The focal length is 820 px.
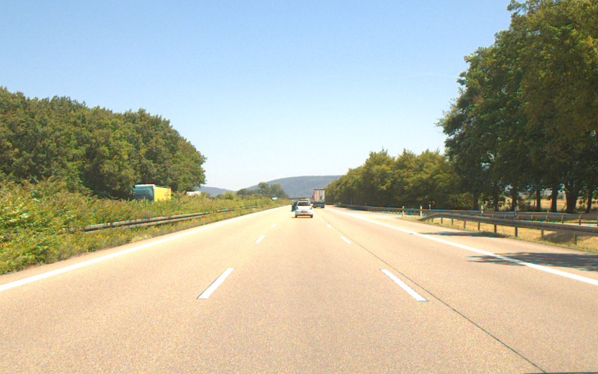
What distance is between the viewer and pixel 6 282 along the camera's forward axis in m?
15.5

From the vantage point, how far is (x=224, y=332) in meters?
9.60

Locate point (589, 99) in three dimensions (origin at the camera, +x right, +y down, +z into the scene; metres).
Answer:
(13.60, -3.89, 37.91)

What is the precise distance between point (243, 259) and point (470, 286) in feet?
26.9

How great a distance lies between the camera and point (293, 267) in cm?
1907

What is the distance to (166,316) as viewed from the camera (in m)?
10.9

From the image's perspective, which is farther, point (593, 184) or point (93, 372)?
point (593, 184)

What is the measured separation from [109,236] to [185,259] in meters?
6.49

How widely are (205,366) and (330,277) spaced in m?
9.31

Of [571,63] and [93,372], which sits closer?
[93,372]

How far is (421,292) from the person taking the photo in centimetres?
1389

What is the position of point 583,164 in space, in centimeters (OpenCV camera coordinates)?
(2601, -193, 7422)

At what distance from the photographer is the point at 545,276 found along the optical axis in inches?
667

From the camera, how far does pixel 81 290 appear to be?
14.0 metres

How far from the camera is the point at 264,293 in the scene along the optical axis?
13.7m

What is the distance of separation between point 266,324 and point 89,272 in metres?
8.61

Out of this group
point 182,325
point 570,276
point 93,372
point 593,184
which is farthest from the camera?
point 593,184

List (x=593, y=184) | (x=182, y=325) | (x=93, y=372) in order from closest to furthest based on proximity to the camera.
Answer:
(x=93, y=372) → (x=182, y=325) → (x=593, y=184)

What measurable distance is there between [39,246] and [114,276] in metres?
3.74

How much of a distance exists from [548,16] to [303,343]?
109 ft

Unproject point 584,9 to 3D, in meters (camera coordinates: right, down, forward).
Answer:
(12.86, -7.61, 36.56)

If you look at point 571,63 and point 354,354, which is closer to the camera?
point 354,354

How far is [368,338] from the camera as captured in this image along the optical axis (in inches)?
361
